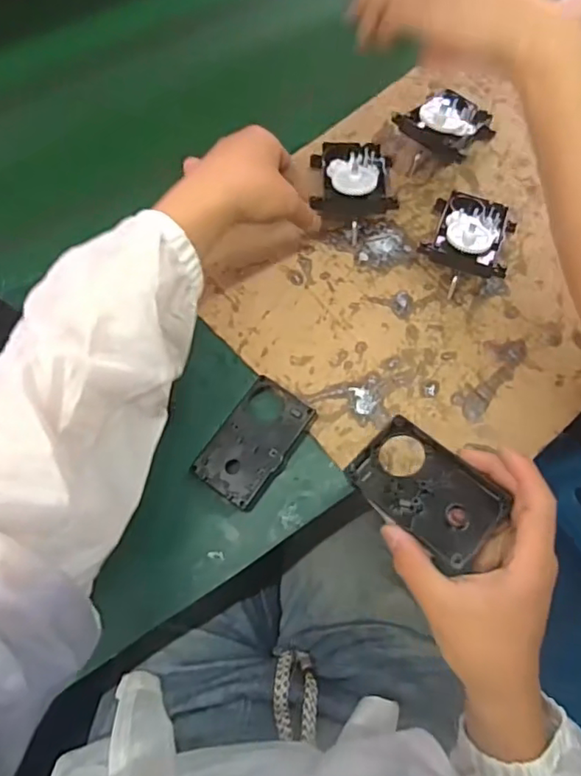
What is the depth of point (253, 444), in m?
0.461
